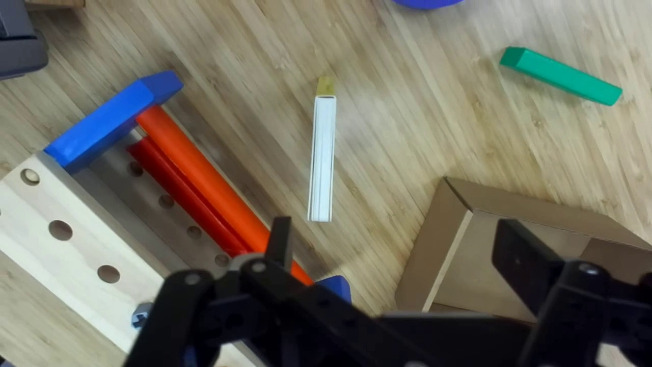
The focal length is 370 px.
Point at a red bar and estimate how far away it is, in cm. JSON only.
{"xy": [145, 152], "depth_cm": 32.9}
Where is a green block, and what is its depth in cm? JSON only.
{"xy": [533, 64], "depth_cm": 28.5}
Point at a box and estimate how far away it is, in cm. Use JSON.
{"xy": [462, 204], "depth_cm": 29.9}
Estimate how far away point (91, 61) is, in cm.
30.8
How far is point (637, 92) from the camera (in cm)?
32.5
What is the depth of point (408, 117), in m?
0.331
